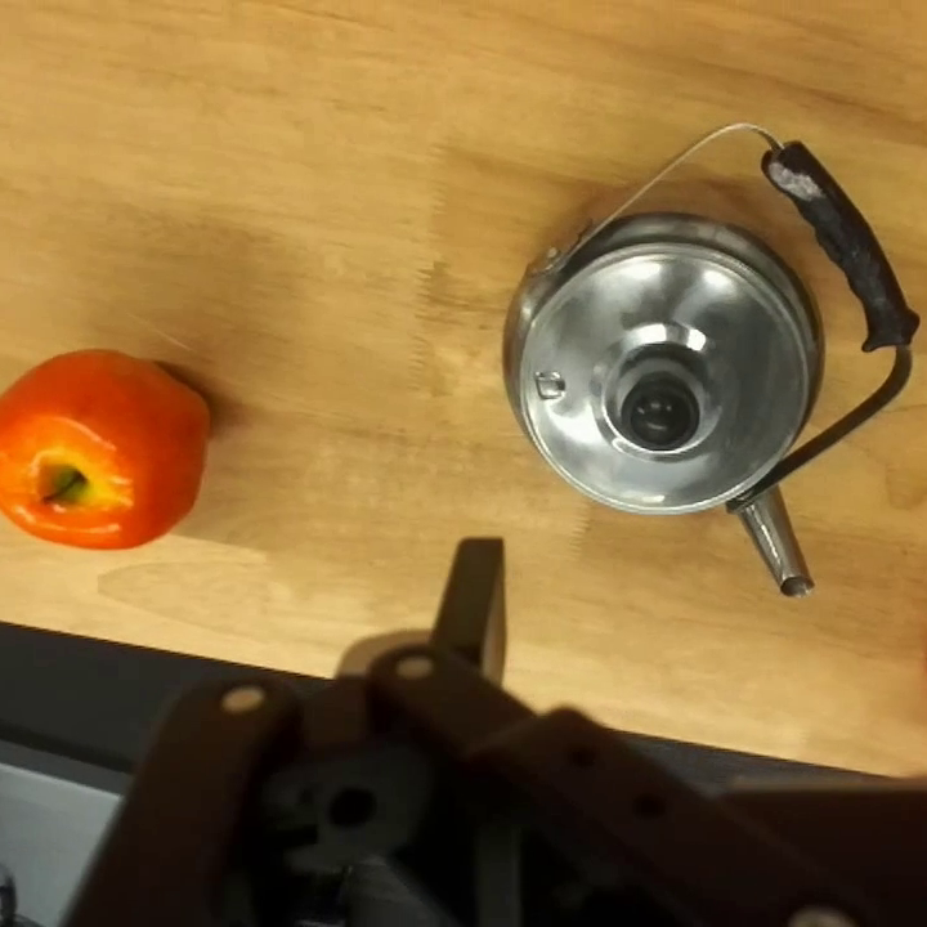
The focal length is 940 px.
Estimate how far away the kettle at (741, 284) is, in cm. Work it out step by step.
Actual span ≈ 13.3 cm
Edge pixels: (628, 511), (808, 151)
Span in pixels = √((808 − 628)² + (511 − 151)²) = 402 px
Distance = focal length × actual span ÷ span in pixels = 940 × 13.3 ÷ 402 = 31.1 cm
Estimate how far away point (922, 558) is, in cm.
42.7
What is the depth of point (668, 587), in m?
0.442
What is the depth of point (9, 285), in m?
0.390
